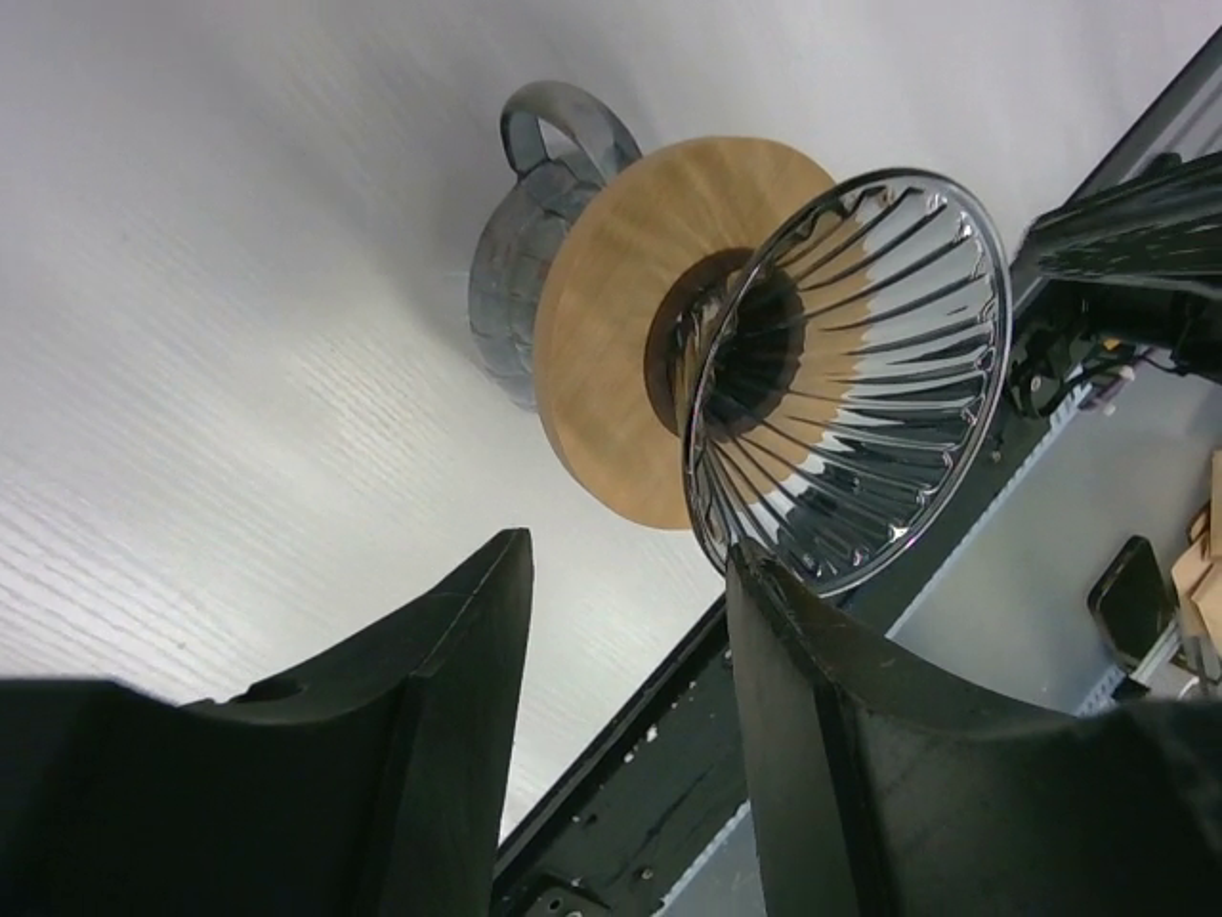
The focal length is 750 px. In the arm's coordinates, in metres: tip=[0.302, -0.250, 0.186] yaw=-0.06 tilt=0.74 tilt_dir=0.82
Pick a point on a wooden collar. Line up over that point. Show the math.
Wooden collar: pixel (602, 352)
Spot straight below the gripper: (408, 390)
Offset right in the image ≈ 0.029 m
Offset up in the image ≈ 0.028 m
Image right, in the arm's axes = (cos(yaw), sin(yaw)) = (cos(-0.06), sin(-0.06)) = (0.998, -0.060)
Image up, in the arm's axes = (-sin(yaw), cos(yaw)) = (0.060, 0.998)
Move = offset right * image right + offset up * image up = 0.029 * (0.998, -0.060) + 0.028 * (0.060, 0.998) = (0.031, 0.026) m
Goal = tip + move = (0.302, -0.250) + (0.031, 0.026) = (0.333, -0.224) m
Length of the move = sqrt(0.031^2 + 0.026^2) = 0.040 m
Lined up to begin with (within 0.02 m)? 0.040 >= 0.02, so no
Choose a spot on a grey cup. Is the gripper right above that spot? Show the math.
Grey cup: pixel (501, 287)
Spot straight below the gripper: (408, 390)
Offset right in the image ≈ 0.040 m
Offset up in the image ≈ 0.036 m
Image right, in the arm's axes = (cos(yaw), sin(yaw)) = (cos(-0.06), sin(-0.06)) = (0.998, -0.060)
Image up, in the arm's axes = (-sin(yaw), cos(yaw)) = (0.060, 0.998)
Move = offset right * image right + offset up * image up = 0.040 * (0.998, -0.060) + 0.036 * (0.060, 0.998) = (0.042, 0.034) m
Goal = tip + move = (0.302, -0.250) + (0.042, 0.034) = (0.344, -0.216) m
Length of the move = sqrt(0.042^2 + 0.034^2) = 0.054 m
Lined up (within 0.02 m)? 0.054 >= 0.02, so no
